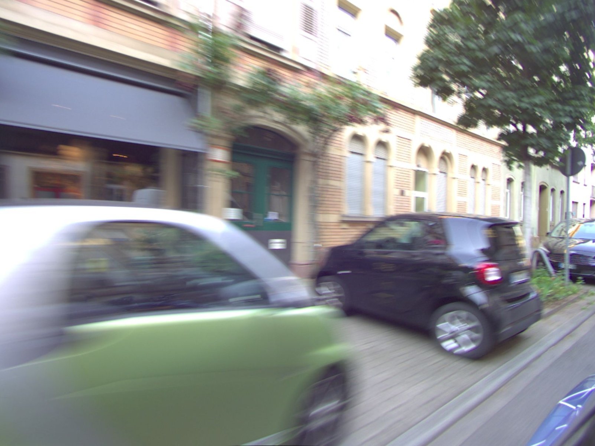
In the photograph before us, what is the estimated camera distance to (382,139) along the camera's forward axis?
1068cm

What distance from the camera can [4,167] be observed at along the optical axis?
5153mm

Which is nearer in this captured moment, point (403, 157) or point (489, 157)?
point (403, 157)

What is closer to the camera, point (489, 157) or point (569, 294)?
point (569, 294)

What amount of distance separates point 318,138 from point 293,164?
87 cm

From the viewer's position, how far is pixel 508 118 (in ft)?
23.1

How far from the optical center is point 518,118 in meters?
7.95

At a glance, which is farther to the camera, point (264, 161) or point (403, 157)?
point (403, 157)

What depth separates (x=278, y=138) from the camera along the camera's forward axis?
9.08 metres

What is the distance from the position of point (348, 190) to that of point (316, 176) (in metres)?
1.56

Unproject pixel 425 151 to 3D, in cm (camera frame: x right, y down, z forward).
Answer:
(426, -231, 1265)

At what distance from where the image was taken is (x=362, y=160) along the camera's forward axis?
10215 millimetres

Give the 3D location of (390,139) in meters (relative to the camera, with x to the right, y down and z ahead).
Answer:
(2.68, -2.33, 10.83)

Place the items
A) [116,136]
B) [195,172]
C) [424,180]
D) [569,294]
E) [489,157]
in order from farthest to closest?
[489,157] > [424,180] > [569,294] > [195,172] > [116,136]

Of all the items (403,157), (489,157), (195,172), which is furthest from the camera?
(489,157)

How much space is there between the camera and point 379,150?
10.7 meters

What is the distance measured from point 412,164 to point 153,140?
865cm

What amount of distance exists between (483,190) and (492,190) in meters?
0.42

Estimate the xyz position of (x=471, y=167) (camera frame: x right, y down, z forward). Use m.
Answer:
(6.66, -2.07, 14.64)

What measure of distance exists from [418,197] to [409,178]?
189 centimetres

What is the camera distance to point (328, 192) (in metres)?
9.09

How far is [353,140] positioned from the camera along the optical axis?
32.4 ft

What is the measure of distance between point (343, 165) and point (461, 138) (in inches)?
271
